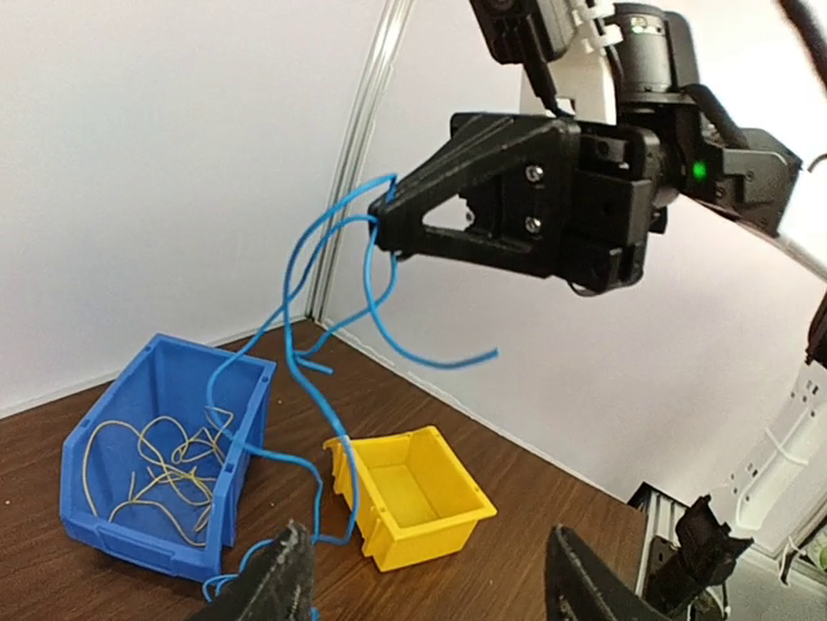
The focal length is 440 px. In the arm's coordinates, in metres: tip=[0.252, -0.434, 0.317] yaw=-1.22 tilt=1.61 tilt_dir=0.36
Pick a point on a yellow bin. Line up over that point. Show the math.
Yellow bin: at (423, 503)
Going straight down, the gripper lands: below the image
Offset right in the image: about 0.080 m
Offset up in the image: about 0.306 m
Image right, in the arm's axes = (cos(yaw), sin(yaw)) = (cos(-1.22), sin(-1.22)) = (0.344, -0.939)
Image up, in the arm's axes = (-sin(yaw), cos(yaw)) = (0.939, 0.344)
Move = offset right * image right + offset up * image up = 0.080 * (0.344, -0.939) + 0.306 * (0.939, 0.344) = (0.315, 0.030) m
New position = tip + move = (0.252, -0.434) + (0.315, 0.030) = (0.567, -0.404) m
Length of the move = sqrt(0.315^2 + 0.030^2) = 0.316 m
Lined up already (within 0.02 m)? 0.316 >= 0.02, so no
